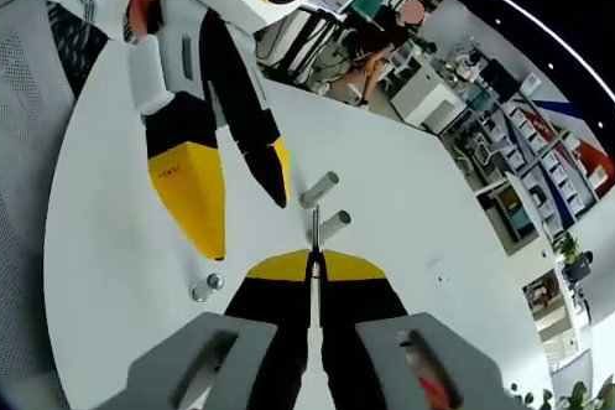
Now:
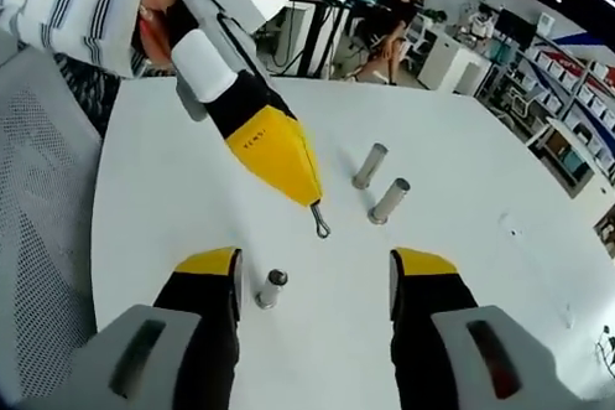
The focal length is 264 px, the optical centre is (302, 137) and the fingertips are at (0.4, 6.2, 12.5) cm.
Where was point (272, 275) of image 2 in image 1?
[211, 278]
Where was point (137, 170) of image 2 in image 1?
[103, 143]
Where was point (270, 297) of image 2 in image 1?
[203, 293]
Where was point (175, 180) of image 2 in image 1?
[136, 162]
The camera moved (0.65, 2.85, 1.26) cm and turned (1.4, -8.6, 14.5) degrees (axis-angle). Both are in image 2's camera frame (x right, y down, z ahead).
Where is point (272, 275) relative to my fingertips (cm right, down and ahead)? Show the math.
Same point in image 1: (211, 278)
Lens distortion: too large to triangulate
Estimated depth ≈ 16.0 cm
Right of the camera ≈ -2.0 cm
Down from the camera ≈ 9.3 cm
From the fingertips = (right, down, depth) - fingertips = (-2.0, 9.3, 16.0) - (0.4, 6.2, 12.5) = (-2.4, 3.1, 3.5) cm
Between the fingers? no
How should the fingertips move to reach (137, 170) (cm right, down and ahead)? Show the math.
Same point in image 1: (103, 143)
Lens distortion: too large to triangulate
Estimated depth ≈ 26.2 cm
Right of the camera ≈ -19.2 cm
Down from the camera ≈ 3.8 cm
From the fingertips = (right, down, depth) - fingertips = (-19.2, 3.8, 26.2) - (0.4, 6.2, 12.5) = (-19.6, -2.4, 13.7) cm
Between the fingers? no
